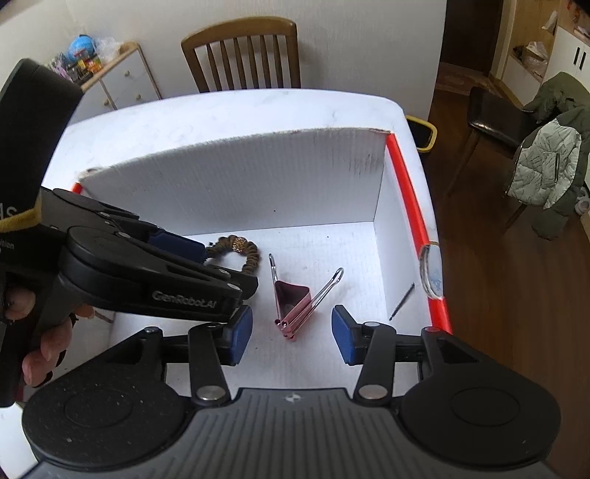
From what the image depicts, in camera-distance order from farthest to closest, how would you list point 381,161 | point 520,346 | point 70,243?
point 520,346
point 381,161
point 70,243

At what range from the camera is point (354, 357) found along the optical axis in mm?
96

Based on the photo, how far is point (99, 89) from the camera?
28.88 inches

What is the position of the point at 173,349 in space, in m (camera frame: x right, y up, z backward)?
(-0.041, -0.035, -0.084)

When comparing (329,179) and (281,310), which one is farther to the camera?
(329,179)

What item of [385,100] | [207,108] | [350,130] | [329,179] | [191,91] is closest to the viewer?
[350,130]

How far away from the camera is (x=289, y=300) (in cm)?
18.1

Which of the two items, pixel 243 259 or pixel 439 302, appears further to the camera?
pixel 243 259

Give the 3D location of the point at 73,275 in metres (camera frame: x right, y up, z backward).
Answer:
(-0.076, -0.010, -0.073)

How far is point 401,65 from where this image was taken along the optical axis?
864mm

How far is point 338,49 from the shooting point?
86.4 centimetres

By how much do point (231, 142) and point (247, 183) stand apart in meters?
0.043

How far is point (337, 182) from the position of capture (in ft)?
0.711

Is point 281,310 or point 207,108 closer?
point 281,310

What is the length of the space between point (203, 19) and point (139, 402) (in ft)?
4.038

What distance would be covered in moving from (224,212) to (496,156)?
1795 millimetres

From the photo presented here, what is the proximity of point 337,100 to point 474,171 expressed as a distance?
131.3 centimetres

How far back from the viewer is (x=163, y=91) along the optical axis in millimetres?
1097

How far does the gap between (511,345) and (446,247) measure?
0.530m

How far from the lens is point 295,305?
18.1 cm

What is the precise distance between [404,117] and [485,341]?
962 millimetres

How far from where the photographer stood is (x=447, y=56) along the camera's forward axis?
180.5cm

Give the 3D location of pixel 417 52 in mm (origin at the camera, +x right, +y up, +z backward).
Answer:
(484, 754, -794)
